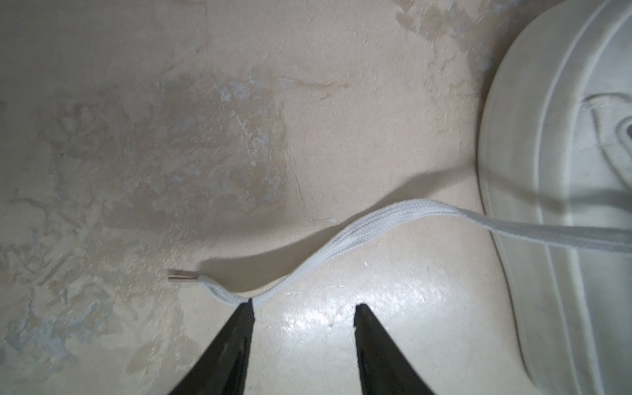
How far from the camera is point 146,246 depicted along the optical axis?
0.139m

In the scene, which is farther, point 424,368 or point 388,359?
point 424,368

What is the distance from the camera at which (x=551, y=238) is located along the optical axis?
0.377 feet

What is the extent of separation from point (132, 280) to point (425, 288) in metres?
0.194

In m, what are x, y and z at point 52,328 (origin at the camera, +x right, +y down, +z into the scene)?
(-0.159, 0.082, 0.139)

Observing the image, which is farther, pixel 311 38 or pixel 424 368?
pixel 424 368

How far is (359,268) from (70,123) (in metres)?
0.197

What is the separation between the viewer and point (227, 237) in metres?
0.142

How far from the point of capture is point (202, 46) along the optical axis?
0.433 ft

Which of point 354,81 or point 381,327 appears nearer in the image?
point 381,327

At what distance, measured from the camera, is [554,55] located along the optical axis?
0.360ft

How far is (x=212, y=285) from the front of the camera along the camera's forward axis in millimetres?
138

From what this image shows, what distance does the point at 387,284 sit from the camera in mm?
151

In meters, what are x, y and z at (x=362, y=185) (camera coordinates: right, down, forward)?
(0.039, -0.004, 0.145)

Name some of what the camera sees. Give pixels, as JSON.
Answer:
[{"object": "lace", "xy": [376, 222]}]

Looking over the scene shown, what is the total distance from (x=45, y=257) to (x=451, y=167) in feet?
0.864

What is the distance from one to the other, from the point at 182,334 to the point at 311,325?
0.278 ft

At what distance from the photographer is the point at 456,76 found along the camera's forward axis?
0.469 ft
